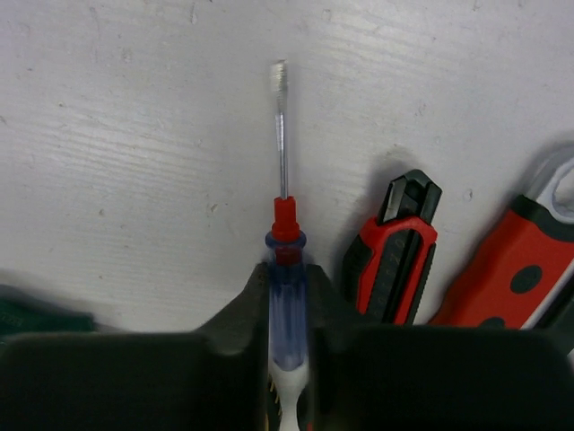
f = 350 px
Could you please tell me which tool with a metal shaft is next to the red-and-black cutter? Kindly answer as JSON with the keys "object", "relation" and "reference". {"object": "screwdriver", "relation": "next to", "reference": "red-and-black cutter"}
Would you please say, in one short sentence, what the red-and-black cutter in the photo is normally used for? It is normally used for cutting materials such as cardboard, paper or tape.
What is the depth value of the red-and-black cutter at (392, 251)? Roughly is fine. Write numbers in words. thirteen centimetres
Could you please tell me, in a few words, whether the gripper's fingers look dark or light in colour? They look dark.
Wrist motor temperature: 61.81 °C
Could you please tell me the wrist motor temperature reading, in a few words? 61.81 °C
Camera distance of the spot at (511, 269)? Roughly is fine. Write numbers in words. fourteen centimetres
